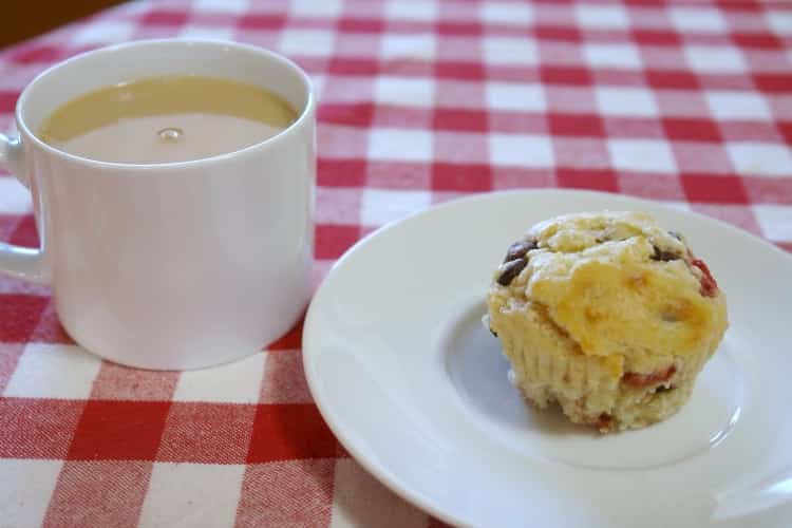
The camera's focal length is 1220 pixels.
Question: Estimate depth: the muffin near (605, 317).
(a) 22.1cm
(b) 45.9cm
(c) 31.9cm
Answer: c

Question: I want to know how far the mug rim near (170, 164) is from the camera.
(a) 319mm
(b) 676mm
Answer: a

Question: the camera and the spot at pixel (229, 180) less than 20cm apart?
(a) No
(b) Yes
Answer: a

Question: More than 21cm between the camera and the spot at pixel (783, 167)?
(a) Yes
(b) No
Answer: a

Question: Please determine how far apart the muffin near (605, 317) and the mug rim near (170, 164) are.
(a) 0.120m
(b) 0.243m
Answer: a

